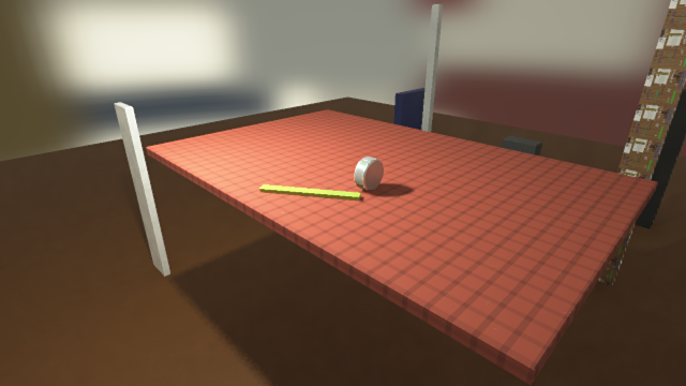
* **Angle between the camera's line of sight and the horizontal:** 24 degrees
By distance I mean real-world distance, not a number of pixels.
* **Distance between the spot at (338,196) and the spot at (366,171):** 94 mm
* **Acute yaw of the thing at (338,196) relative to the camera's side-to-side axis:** 12 degrees
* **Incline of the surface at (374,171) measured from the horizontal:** 90 degrees
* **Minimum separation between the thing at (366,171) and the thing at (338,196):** 18 mm
